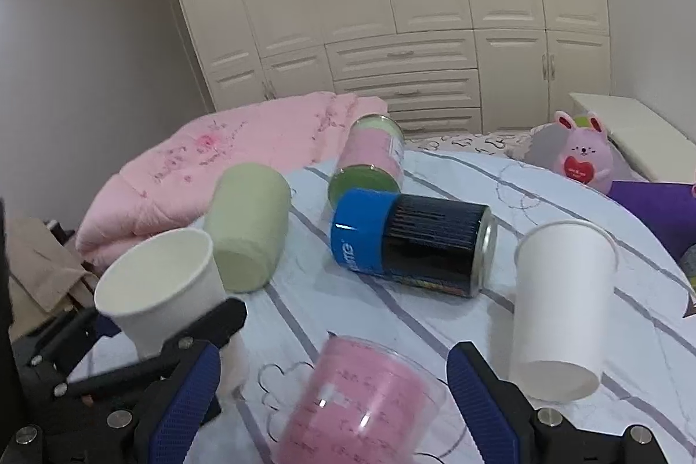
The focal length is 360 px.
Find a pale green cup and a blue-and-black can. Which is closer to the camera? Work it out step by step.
Pale green cup: pixel (246, 218), depth ≈ 28.2 cm
Blue-and-black can: pixel (426, 242), depth ≈ 22.2 cm
Comparison: 22.2 < 28.2
Answer: blue-and-black can
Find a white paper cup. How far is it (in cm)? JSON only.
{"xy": [568, 260], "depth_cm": 16.1}
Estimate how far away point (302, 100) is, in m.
1.406
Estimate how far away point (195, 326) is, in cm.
15.3
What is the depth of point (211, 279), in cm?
16.6
